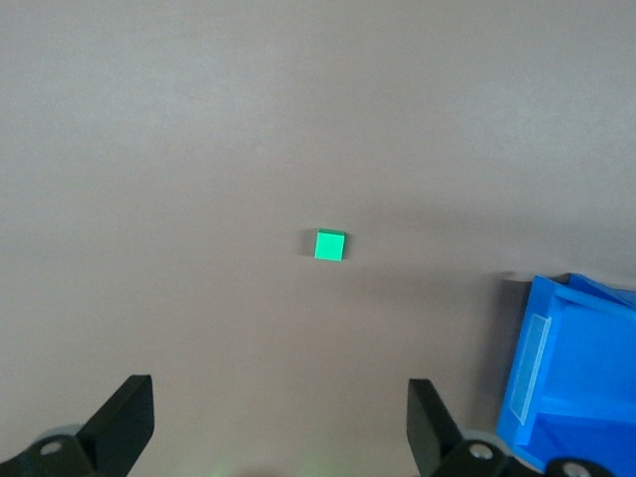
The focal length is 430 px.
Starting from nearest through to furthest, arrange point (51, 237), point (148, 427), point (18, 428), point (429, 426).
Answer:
point (429, 426) → point (148, 427) → point (51, 237) → point (18, 428)

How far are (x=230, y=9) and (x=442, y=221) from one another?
1.240 ft

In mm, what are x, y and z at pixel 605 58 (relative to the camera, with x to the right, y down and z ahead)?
(356, -223, 542)

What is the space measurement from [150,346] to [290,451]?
26.4 cm

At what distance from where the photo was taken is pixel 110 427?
11.7 centimetres

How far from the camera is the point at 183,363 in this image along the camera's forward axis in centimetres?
62.4

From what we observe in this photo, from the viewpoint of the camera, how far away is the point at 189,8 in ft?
1.73

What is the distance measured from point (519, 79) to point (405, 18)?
0.532 feet

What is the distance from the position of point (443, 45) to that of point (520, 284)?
33.0cm

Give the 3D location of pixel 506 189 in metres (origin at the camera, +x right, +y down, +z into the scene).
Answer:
(0.247, -0.064, 0.571)

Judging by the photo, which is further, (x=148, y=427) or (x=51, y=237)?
(x=51, y=237)

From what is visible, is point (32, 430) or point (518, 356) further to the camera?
point (32, 430)

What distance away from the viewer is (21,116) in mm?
553

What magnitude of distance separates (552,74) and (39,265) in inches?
28.64

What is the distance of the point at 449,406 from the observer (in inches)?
24.92

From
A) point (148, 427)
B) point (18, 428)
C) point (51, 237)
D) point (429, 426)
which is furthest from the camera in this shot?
point (18, 428)

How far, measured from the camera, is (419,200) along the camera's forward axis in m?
0.57

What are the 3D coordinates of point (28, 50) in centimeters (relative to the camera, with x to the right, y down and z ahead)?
(-36.6, -23.7, 53.7)

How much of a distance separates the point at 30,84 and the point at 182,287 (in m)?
0.33

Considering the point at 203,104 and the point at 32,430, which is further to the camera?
the point at 32,430

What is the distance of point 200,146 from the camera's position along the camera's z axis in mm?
559

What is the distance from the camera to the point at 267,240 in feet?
1.92

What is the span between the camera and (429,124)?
1.821 ft
